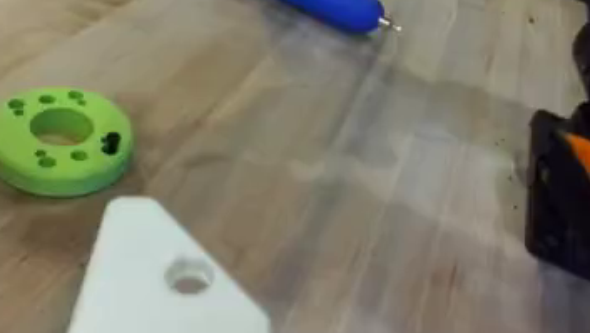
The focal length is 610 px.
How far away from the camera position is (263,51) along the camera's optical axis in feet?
1.799

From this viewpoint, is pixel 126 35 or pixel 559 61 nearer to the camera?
pixel 126 35

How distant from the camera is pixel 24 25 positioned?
0.475 meters

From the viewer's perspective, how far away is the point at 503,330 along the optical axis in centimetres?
38.0

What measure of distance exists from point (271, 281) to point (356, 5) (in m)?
0.334

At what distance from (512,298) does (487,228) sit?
0.060m

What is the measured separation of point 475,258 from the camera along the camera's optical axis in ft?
1.381

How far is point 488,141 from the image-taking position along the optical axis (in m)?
0.538

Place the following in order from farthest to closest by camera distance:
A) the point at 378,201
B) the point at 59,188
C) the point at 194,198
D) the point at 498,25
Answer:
the point at 498,25, the point at 378,201, the point at 194,198, the point at 59,188

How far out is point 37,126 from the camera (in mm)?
378

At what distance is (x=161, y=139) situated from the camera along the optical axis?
420 millimetres

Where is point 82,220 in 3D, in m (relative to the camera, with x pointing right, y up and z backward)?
(-0.123, -0.031, -0.349)

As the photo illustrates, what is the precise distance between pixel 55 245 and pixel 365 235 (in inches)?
7.59

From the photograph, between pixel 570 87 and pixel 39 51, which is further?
pixel 570 87

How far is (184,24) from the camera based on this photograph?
54.6 centimetres

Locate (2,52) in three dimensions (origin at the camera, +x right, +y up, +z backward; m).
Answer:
(-0.219, 0.085, -0.442)

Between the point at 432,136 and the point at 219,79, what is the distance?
185mm
